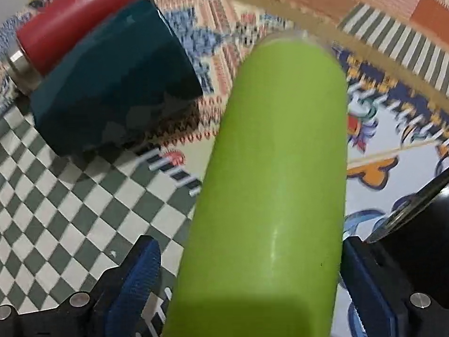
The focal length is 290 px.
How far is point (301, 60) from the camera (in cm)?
11.9
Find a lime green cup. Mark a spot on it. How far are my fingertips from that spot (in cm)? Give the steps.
Where the fingertips would meet: pixel (249, 249), depth ≈ 12.9 cm
Lime green cup: pixel (270, 214), depth ≈ 8.9 cm
Ahead = object depth − fingertip depth = 8.9 − 12.9 = -4.0 cm
Right of the fingertips ≈ 0.6 cm
Down from the fingertips ≈ -2.2 cm
Total distance = √(ahead² + right² + down²) = √((-4.0)² + 0.6² + (-2.2)²) = 4.6 cm
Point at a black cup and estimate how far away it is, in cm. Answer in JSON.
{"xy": [440, 228], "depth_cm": 9.2}
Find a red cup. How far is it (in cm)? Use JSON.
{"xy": [82, 21], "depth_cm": 16.2}
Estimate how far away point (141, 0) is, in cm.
12.5
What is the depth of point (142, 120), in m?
0.141
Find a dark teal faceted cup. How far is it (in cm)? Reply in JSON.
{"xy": [115, 92], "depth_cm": 12.1}
